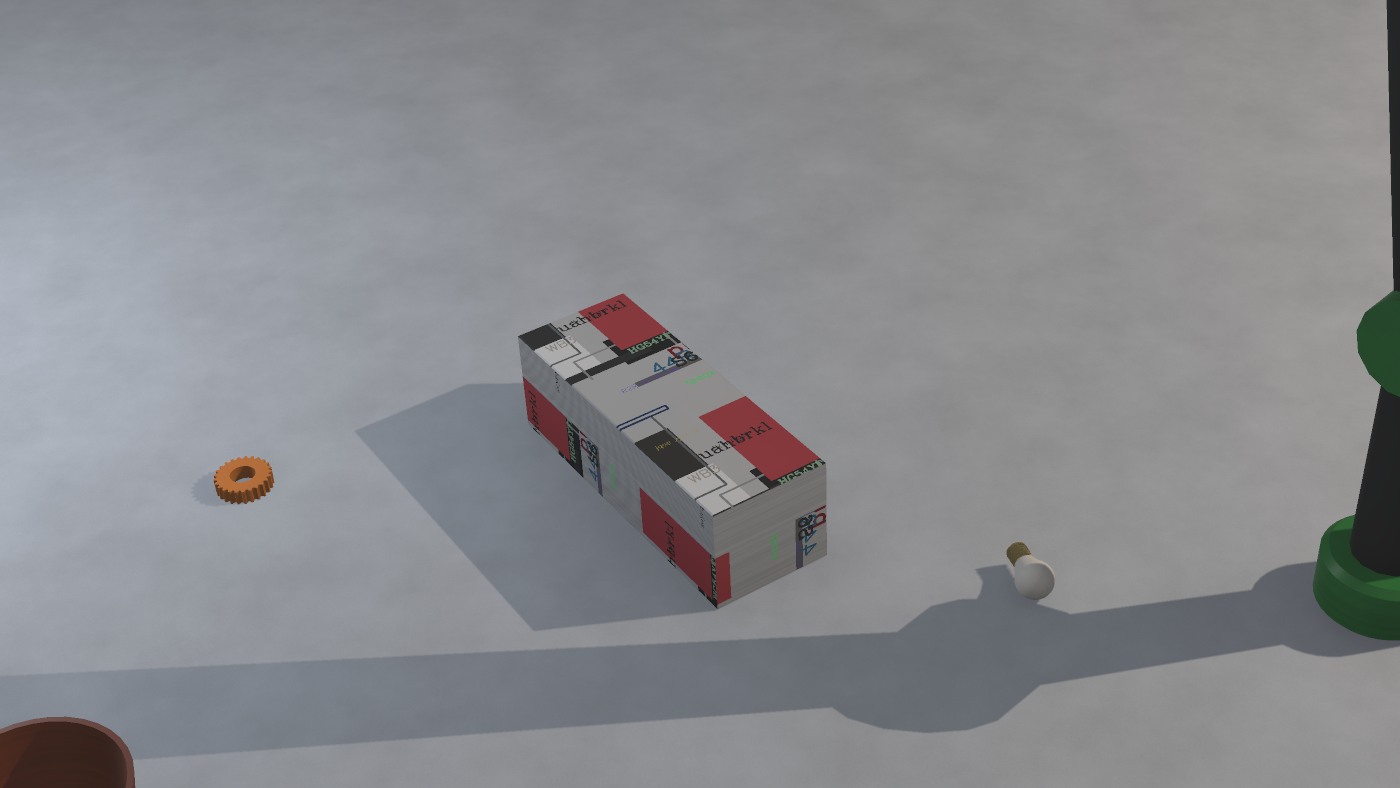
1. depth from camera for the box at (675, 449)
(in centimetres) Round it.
The box at (675, 449) sits 109 cm from the camera.
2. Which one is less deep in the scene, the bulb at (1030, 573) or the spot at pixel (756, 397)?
Between the bulb at (1030, 573) and the spot at pixel (756, 397), the one more in the foreground is the bulb at (1030, 573).
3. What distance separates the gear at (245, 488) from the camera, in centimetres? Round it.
The distance between the lens and the gear at (245, 488) is 117 cm.
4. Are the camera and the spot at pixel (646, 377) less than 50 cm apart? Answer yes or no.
No.
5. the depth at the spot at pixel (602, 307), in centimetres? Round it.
The scene depth at the spot at pixel (602, 307) is 120 cm.
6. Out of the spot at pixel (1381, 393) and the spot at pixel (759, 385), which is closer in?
When the spot at pixel (1381, 393) and the spot at pixel (759, 385) are compared by distance to the camera, the closer is the spot at pixel (1381, 393).
